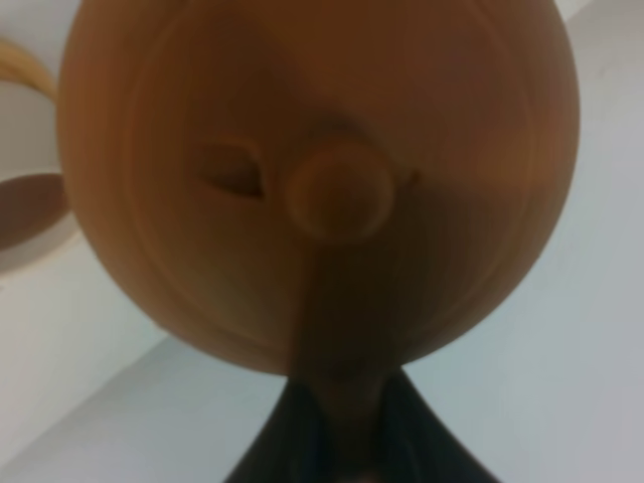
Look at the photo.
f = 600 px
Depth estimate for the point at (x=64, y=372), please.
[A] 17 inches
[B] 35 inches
[A] 17 inches
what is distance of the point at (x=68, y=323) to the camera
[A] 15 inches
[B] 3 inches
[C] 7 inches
[A] 15 inches
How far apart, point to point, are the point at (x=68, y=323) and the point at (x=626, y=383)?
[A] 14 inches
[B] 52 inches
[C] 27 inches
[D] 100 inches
[A] 14 inches
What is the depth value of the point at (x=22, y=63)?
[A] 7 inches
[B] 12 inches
[A] 7 inches
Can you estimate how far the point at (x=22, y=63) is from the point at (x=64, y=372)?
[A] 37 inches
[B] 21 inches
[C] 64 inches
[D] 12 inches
[D] 12 inches
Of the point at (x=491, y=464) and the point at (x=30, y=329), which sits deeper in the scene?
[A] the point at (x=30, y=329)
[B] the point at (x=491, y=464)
[B] the point at (x=491, y=464)
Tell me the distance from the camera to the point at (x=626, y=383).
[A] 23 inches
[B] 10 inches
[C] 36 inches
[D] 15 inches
[D] 15 inches
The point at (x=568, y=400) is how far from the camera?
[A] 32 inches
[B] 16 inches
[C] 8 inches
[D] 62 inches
[B] 16 inches
